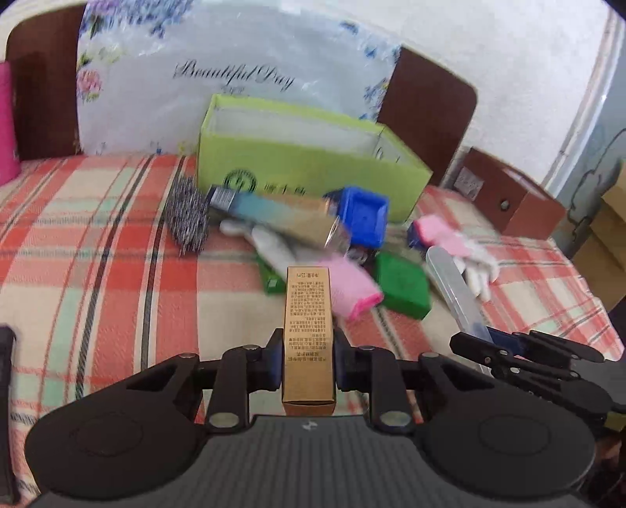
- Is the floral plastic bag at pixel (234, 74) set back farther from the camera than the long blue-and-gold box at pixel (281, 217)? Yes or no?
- yes
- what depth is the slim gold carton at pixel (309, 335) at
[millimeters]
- about 127 millimeters
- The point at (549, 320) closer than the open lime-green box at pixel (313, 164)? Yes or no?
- no
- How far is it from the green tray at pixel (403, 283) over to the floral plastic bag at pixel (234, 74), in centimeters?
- about 35.3 centimeters
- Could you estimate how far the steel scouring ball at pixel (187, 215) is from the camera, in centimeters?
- about 24.3 centimeters
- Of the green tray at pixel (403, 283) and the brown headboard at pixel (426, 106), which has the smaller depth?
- the green tray
